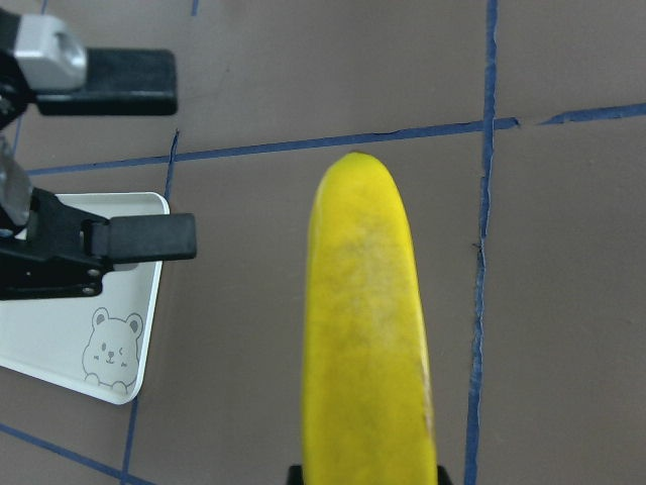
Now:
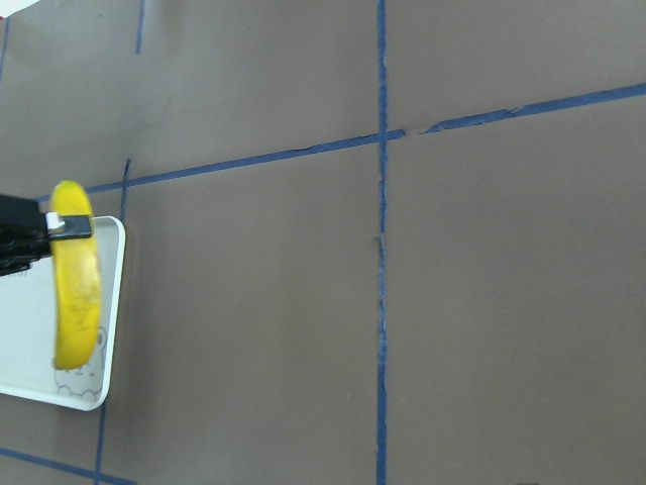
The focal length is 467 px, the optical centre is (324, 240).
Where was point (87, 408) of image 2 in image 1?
[117, 401]
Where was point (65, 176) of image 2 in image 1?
[104, 145]
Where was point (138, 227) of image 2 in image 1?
[185, 207]
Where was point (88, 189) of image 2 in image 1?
[129, 161]
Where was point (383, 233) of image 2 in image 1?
[483, 239]
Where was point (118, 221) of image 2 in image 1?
[163, 199]
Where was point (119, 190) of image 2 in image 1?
[165, 165]
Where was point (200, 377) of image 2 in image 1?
[249, 382]
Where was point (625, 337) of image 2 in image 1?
out of view
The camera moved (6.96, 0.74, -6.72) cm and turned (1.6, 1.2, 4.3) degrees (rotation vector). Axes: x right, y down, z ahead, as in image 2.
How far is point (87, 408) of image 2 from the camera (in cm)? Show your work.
In image 1: (117, 401)
Lens distortion: small
With the camera's turn undone = (117, 401) rotated by (-1.6, -1.2, -4.3) degrees = (116, 433)
Shift in x = 116 - 87 = 29 px
Pixels from centre = 116 - 324 = -208 px
Depth = (focal length * move right - pixels from centre * move ahead) / shift = (467 * 6.96 - (-208) * (-6.72)) / 29 = (3250.32 - 1397.76) / 29 = 1852.56 / 29 = 63.9 cm
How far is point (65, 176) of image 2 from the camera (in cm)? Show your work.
In image 1: (104, 145)
Lens distortion: small
With the camera's turn undone = (104, 145) rotated by (-1.6, -1.2, -4.3) degrees = (87, 175)
Shift in x = 87 - 65 = 22 px
Pixels from centre = 87 - 324 = -237 px
Depth = (focal length * move right - pixels from centre * move ahead) / shift = (467 * 6.96 - (-237) * (-6.72)) / 22 = (3250.32 - 1592.64) / 22 = 1657.68 / 22 = 75.3 cm
